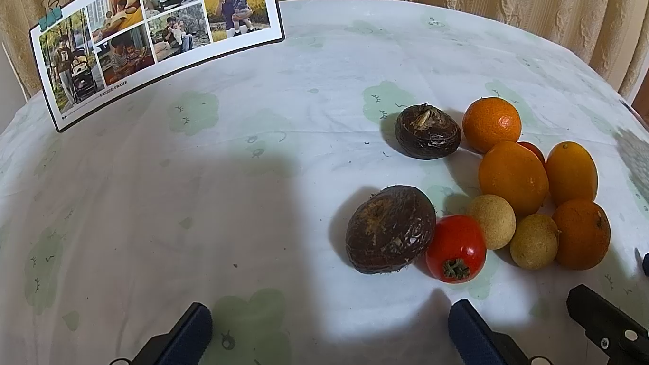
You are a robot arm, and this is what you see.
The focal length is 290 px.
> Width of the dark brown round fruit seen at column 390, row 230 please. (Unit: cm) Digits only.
4.0
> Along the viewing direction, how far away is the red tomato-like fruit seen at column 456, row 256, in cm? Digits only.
10.6
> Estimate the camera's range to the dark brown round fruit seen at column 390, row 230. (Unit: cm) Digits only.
10.7
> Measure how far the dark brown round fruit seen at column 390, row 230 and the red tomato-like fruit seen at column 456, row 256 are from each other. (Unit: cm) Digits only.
2.9
